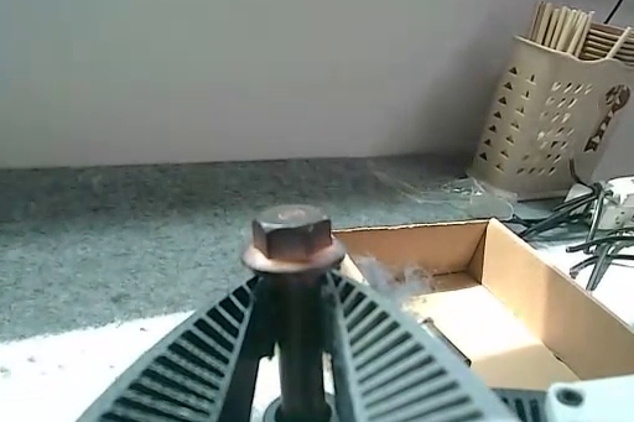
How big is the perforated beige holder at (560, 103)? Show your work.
Actual size ≈ 14.6 cm
Opposite edges: (526, 198), (577, 59)
Apparent size = sqrt((577 - 526)^2 + (198 - 59)^2) = 148 px
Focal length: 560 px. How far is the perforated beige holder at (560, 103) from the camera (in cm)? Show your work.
Depth = focal length * actual size / apparent size = 560 * 14.6 / 148 = 55.2 cm
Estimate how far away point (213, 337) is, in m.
0.110
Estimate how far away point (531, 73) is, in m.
0.531
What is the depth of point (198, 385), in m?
0.096
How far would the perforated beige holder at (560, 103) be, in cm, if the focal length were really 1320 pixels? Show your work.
Depth = focal length * actual size / apparent size = 1320 * 14.6 / 148 = 130.2 cm
